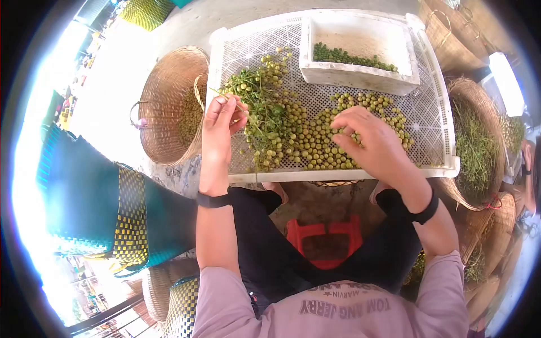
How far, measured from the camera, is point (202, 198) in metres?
0.280

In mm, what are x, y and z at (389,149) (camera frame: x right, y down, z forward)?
(144, -36, 205)

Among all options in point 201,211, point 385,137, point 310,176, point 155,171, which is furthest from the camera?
point 155,171

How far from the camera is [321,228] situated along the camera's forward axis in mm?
819

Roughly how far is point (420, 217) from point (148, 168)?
1847mm

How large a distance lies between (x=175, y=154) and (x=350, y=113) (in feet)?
3.094

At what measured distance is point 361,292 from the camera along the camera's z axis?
235mm

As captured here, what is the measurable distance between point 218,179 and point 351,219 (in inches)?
30.49

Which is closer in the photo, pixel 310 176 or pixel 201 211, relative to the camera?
pixel 201 211

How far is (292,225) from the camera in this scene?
0.932 m

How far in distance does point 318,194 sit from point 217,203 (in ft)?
1.862

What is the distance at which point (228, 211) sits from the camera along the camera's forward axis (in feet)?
1.029

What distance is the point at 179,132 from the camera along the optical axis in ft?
3.159

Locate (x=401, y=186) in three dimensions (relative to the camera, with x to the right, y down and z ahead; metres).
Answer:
(0.171, 0.015, 0.212)

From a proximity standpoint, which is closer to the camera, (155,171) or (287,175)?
(287,175)

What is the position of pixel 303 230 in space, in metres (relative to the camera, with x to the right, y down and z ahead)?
(0.096, 0.271, 0.835)

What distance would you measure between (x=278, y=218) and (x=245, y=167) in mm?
544

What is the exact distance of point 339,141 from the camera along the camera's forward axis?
0.812 ft

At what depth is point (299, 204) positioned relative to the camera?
3.151ft

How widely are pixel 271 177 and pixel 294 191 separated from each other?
0.505 meters

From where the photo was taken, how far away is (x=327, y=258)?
915 mm

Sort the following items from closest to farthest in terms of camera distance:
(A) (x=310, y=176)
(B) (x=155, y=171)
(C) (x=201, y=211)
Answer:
(C) (x=201, y=211) → (A) (x=310, y=176) → (B) (x=155, y=171)
